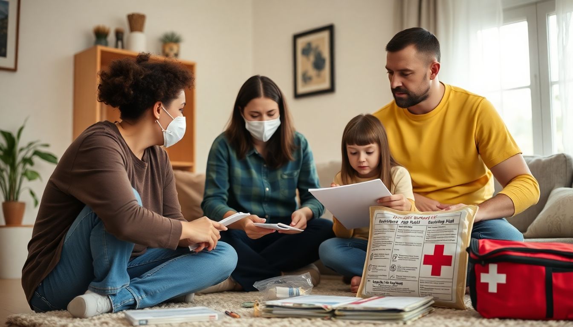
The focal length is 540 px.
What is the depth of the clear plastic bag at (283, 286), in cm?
192.9
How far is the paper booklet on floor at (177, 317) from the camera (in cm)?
136.3
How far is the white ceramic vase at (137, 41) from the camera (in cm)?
392.6
